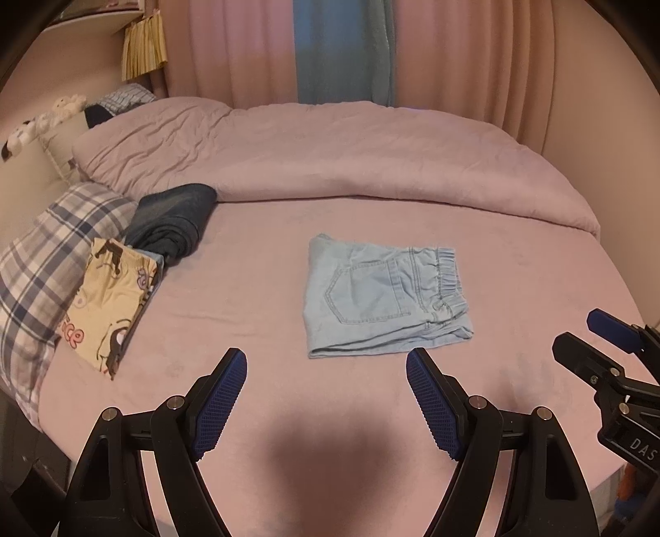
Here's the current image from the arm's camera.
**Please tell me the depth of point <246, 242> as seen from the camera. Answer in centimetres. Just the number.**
48.0

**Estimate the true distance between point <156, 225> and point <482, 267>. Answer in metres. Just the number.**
0.632

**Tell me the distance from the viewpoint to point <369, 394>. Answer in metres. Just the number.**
0.274

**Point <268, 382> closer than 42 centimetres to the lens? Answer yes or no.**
yes

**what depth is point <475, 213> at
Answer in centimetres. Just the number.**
51.7

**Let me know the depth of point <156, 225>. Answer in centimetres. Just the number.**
41.0

